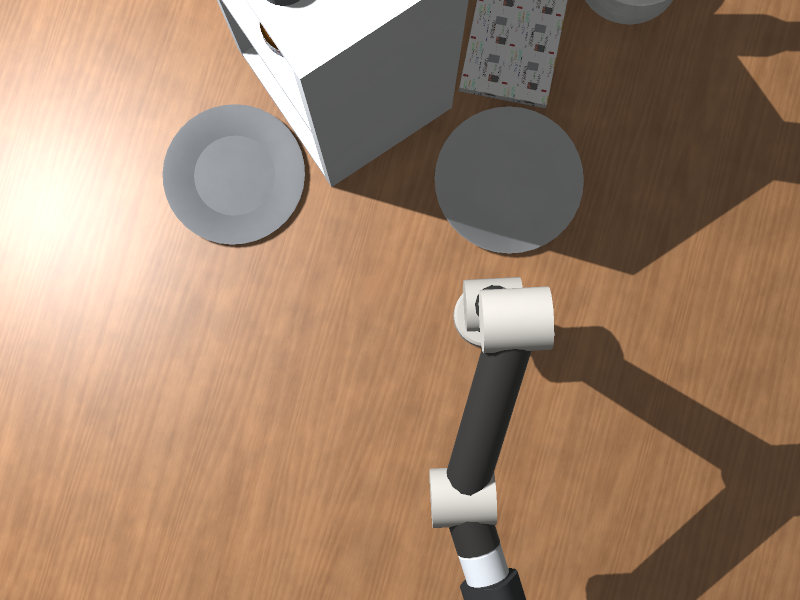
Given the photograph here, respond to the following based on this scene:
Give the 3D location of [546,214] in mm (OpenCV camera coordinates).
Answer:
(230, -134, 1955)

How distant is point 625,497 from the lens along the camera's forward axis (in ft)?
6.294

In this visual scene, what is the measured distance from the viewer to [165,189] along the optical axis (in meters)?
1.953

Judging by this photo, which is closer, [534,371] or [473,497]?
[473,497]

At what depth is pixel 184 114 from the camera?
1.981 metres

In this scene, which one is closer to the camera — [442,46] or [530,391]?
[442,46]

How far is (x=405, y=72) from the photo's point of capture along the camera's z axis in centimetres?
160.7

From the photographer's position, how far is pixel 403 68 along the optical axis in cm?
158.3

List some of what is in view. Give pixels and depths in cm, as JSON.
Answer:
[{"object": "plate", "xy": [233, 174], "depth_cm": 196.7}]

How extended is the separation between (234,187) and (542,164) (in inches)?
19.20

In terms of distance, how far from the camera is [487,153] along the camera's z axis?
6.462ft

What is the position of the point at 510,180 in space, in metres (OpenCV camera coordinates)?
(0.174, -0.189, 1.965)

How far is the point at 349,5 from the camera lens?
4.487 feet

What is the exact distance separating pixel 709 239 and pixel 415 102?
0.528 m

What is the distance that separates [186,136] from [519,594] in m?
0.890

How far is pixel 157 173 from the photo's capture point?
197.1 centimetres

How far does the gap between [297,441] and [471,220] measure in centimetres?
43.8
